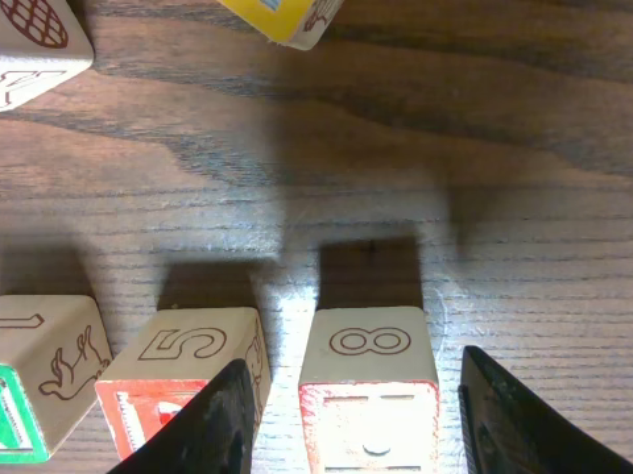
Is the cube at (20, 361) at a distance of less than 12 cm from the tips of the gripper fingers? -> yes
